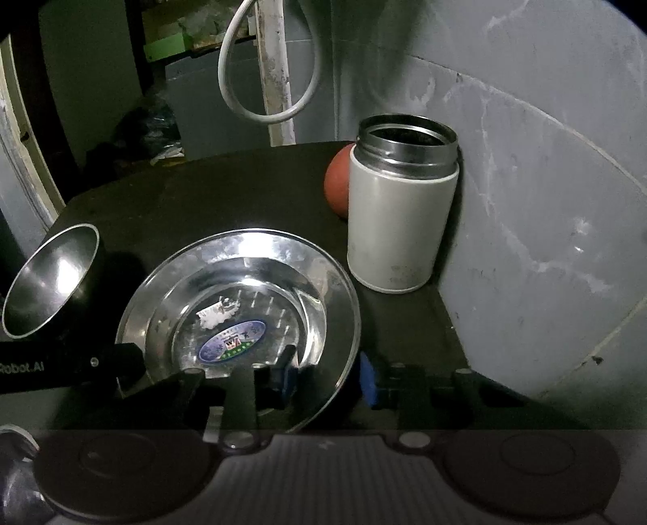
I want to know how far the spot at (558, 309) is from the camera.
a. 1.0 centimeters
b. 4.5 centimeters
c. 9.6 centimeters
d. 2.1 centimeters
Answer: c. 9.6 centimeters
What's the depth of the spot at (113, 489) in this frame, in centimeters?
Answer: 3.1 centimeters
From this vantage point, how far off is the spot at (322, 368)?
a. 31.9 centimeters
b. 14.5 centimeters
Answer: b. 14.5 centimeters
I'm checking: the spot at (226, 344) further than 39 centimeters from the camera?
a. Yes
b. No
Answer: b. No
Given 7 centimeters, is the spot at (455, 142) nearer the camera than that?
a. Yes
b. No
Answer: b. No
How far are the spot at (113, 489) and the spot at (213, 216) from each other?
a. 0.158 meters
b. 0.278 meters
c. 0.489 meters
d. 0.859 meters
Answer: b. 0.278 meters
